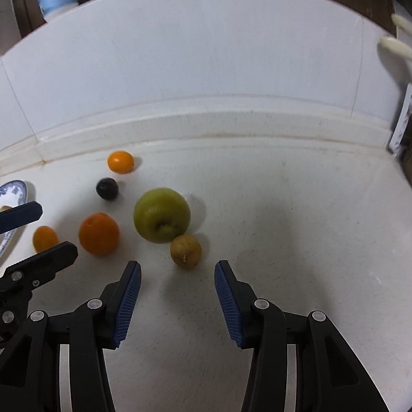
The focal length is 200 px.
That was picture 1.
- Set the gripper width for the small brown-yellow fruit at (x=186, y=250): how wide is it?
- 2.5 centimeters
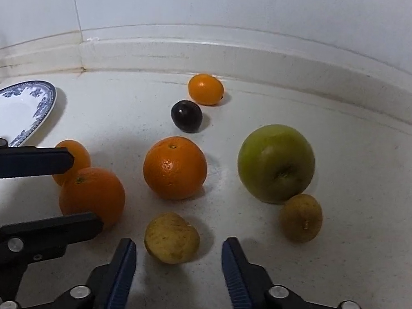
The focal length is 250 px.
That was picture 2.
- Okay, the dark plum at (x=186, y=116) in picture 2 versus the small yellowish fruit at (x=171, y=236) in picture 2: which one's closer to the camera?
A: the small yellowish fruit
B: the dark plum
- A
